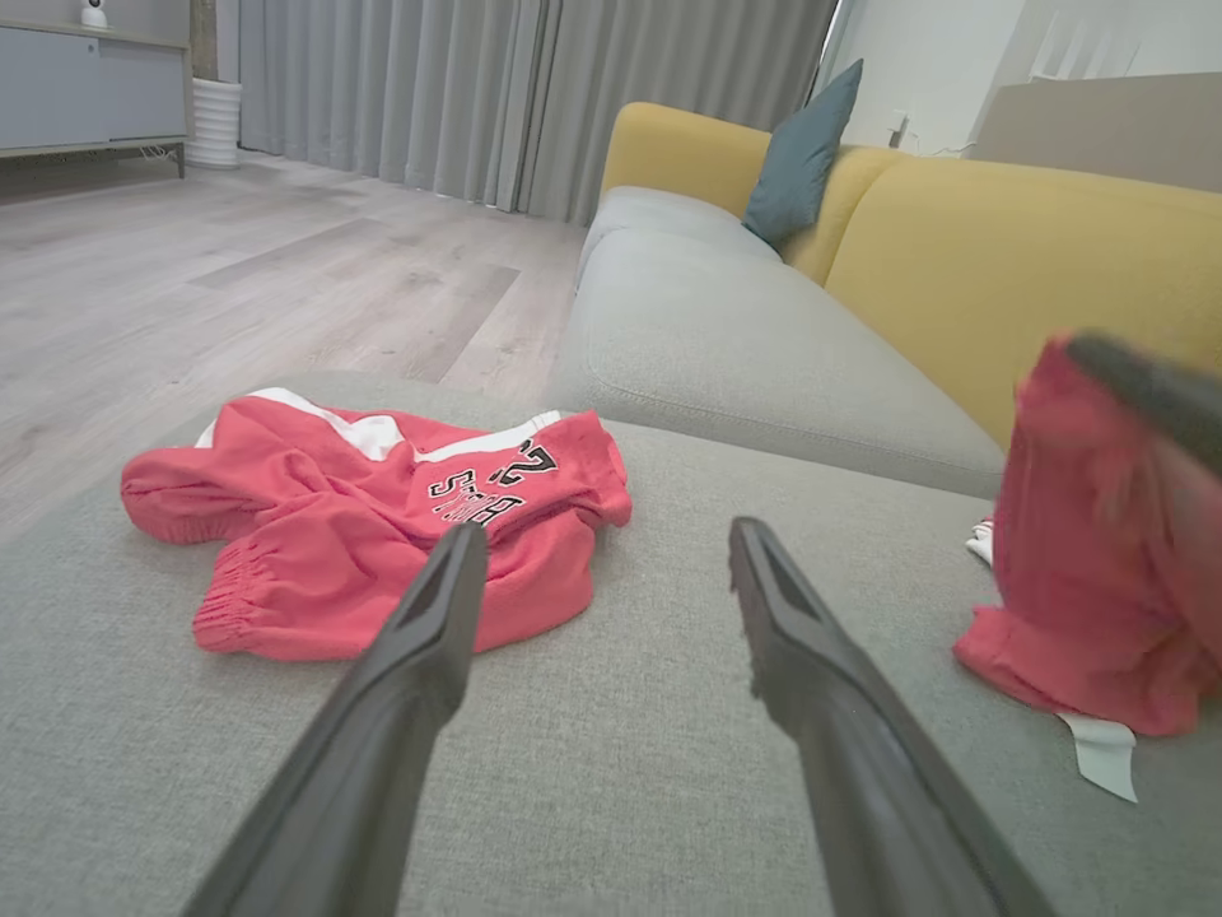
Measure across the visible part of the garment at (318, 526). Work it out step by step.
True size ≈ 21.4 cm
Edges: (127, 512), (591, 548)
Apparent size = √((591 − 127)² + (548 − 512)²) = 465 px
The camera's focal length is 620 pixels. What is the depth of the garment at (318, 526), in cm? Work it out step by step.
Depth = focal length × true size / apparent size = 620 × 21.4 / 465 = 28.5 cm
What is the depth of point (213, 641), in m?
0.227
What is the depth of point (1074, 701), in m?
0.288
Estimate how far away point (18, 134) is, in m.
1.722
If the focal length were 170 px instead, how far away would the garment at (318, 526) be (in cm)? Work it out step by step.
Depth = focal length × true size / apparent size = 170 × 21.4 / 465 = 7.8 cm
